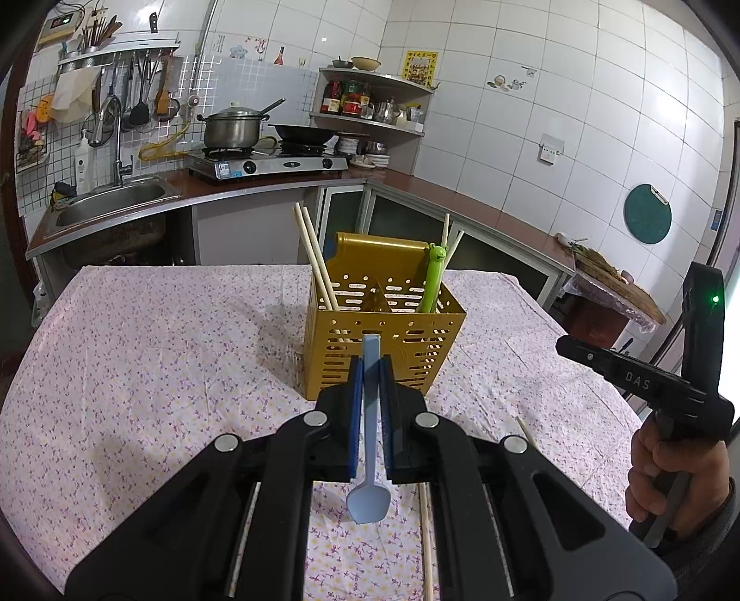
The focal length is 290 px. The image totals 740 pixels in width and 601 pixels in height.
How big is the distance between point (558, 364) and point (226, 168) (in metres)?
1.14

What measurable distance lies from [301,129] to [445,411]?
1309mm

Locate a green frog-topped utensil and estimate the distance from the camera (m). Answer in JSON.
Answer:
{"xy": [432, 278], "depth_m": 0.321}

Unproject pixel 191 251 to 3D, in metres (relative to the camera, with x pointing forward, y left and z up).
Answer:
(0.889, 0.651, 0.162)

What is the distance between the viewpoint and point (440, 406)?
13.15 inches

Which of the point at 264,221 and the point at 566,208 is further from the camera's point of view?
the point at 566,208

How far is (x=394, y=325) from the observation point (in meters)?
0.27

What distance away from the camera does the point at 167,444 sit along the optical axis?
20.2 centimetres

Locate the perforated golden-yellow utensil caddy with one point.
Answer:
(386,338)

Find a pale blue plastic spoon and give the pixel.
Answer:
(368, 463)

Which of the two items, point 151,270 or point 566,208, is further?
point 566,208

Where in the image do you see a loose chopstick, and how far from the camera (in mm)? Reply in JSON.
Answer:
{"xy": [425, 536], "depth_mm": 190}

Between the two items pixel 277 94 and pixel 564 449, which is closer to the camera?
pixel 564 449

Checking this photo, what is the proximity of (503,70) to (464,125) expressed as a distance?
483mm

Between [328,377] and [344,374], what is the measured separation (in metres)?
0.02

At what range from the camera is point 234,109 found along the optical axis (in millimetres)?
873

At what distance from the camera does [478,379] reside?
38.6 cm

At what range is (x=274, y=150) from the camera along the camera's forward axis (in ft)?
3.95

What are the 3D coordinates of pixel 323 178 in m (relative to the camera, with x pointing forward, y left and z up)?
(1.221, 0.209, 0.538)

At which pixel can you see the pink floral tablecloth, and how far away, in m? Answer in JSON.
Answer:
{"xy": [138, 370], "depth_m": 0.254}

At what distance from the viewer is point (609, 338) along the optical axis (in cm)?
102.1

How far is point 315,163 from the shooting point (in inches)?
47.23
